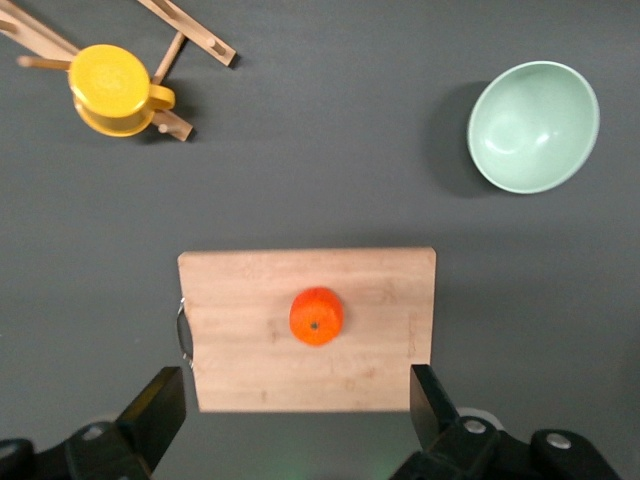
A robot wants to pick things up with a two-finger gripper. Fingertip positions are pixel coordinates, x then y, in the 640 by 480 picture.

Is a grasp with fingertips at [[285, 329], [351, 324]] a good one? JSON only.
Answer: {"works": true}

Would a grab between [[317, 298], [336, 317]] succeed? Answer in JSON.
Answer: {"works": false, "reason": "too_narrow"}

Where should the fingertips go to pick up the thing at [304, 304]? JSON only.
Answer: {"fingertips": [[282, 310], [351, 317]]}

